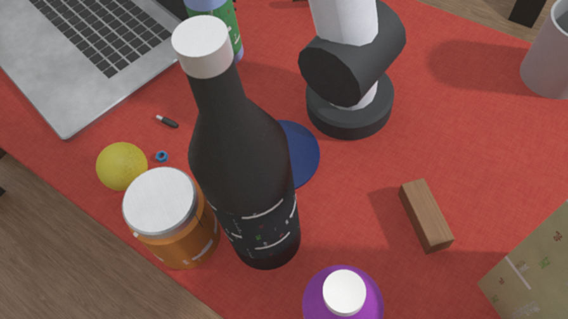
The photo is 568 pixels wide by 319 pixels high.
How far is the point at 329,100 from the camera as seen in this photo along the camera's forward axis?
504mm

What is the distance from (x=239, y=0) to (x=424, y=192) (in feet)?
1.368

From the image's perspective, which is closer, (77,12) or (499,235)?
(499,235)

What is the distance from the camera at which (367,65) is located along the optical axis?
450 millimetres

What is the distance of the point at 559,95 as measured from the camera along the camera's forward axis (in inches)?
21.50

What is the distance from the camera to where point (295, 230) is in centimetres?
43.9

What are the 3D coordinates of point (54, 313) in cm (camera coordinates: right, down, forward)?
(-72.3, 48.7, 141.6)

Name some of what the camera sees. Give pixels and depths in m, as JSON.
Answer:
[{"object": "bottle", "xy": [238, 150], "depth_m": 0.295}, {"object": "nut", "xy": [160, 154], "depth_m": 0.559}, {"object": "jar", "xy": [171, 218], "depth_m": 0.402}, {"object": "block", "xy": [425, 216], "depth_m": 0.463}]

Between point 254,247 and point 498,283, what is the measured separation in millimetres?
225

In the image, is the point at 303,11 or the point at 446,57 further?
the point at 303,11

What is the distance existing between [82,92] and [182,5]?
18.2cm

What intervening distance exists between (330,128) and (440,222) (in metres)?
0.163

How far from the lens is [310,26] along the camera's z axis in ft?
2.139

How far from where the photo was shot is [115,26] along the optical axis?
0.669m

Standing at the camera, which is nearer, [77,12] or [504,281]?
[504,281]

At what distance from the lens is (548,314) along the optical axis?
355mm

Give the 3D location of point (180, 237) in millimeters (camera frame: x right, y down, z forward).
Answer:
(-95, 71, 413)

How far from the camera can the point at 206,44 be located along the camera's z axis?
233 mm
